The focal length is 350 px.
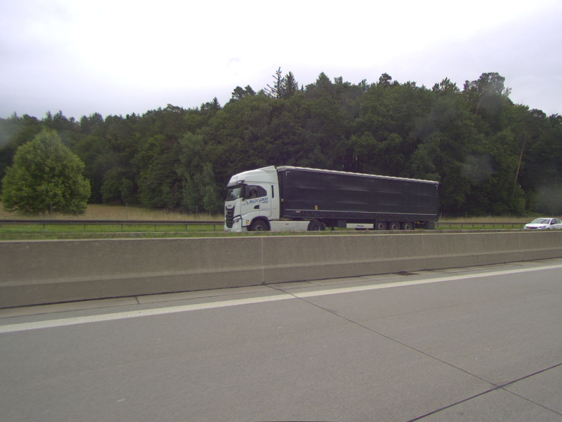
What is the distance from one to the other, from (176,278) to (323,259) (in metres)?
3.37

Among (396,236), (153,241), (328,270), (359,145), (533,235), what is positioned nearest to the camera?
(153,241)

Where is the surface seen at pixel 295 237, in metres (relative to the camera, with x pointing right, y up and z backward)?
(0.34, -0.58, -7.95)

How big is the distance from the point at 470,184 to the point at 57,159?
75.3 m

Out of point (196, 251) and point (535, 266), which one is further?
point (535, 266)

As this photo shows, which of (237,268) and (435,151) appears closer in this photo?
(237,268)

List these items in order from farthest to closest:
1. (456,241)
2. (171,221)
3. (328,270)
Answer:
1. (171,221)
2. (456,241)
3. (328,270)

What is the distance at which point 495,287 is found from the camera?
271 inches

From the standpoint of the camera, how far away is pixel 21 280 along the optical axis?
560 cm

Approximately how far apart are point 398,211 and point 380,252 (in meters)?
16.9

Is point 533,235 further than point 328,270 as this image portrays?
Yes

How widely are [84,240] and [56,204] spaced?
27.9 metres

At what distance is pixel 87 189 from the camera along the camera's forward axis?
3282cm

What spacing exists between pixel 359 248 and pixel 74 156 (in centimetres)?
3049

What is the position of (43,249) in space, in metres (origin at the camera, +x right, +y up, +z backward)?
(-3.84, -0.60, -5.80)

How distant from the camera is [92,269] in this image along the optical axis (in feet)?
20.0

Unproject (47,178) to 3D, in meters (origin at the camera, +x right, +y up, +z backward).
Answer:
(-18.88, 2.56, -29.06)

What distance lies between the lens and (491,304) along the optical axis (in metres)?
5.76

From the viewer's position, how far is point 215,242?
7.09 m

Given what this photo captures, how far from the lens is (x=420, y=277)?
25.9 feet

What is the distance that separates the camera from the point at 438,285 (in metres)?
7.14

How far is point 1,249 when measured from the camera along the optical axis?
5.56 metres

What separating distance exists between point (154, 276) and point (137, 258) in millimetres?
442
